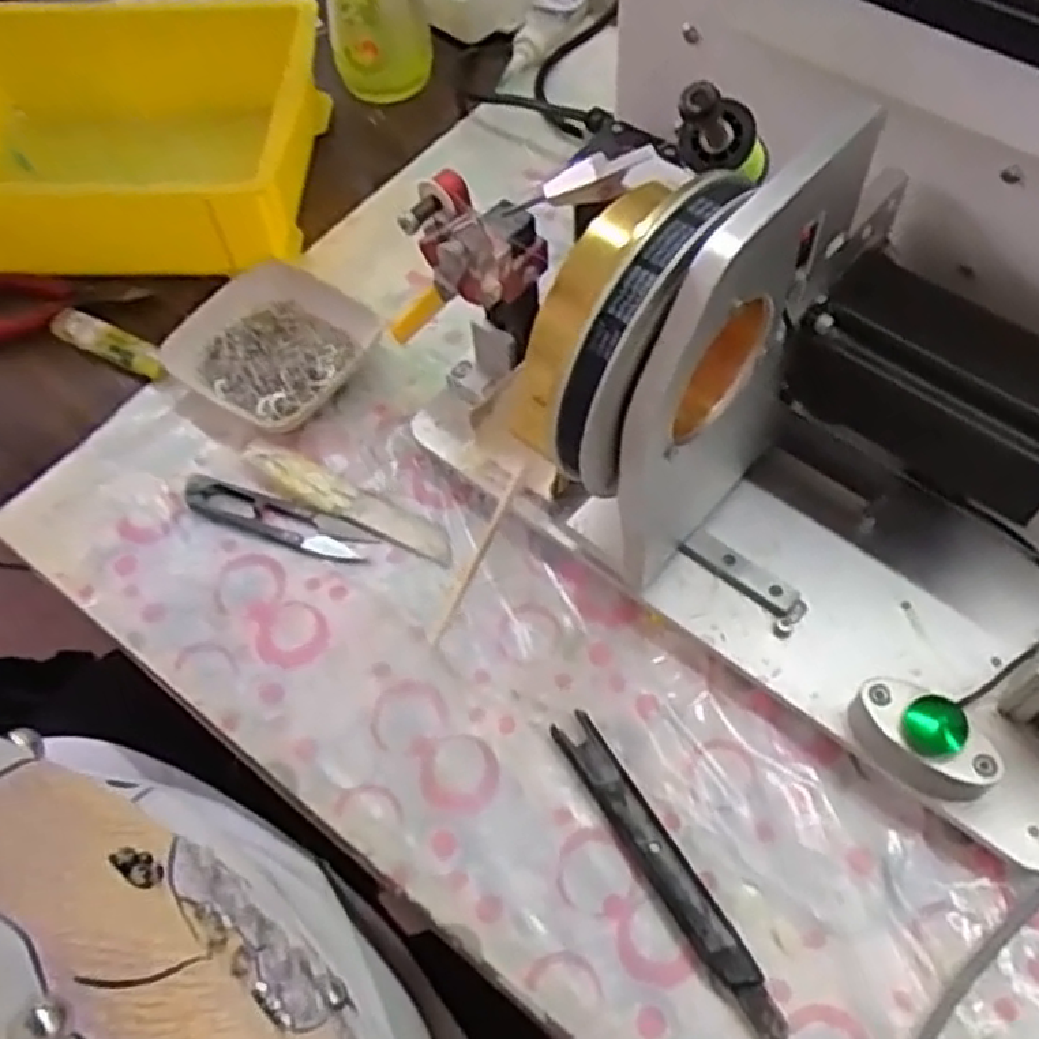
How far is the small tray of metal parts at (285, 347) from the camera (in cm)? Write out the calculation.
Edge pixels: (204, 301), (336, 392)
True size parallel to the image plane: about 9.0 cm
Size in the image = sqrt((336 - 204)^2 + (392 - 301)^2) = 160 px
Focal length: about 980 px
Depth = focal length * true size / size in the image = 980 * 9.0 / 160 = 55.1 cm
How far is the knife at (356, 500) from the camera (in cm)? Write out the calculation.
Edge pixels: (244, 449), (450, 556)
True size parallel to the image plane: about 12.0 cm
Size in the image = sqrt((450 - 244)^2 + (556 - 449)^2) = 232 px
Depth = focal length * true size / size in the image = 980 * 12.0 / 232 = 50.7 cm
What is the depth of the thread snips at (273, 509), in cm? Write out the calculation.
Edge pixels: (184, 493), (365, 557)
True size parallel to the image plane: about 9.9 cm
Size in the image = sqrt((365 - 184)^2 + (557 - 493)^2) = 192 px
Depth = focal length * true size / size in the image = 980 * 9.9 / 192 = 50.5 cm
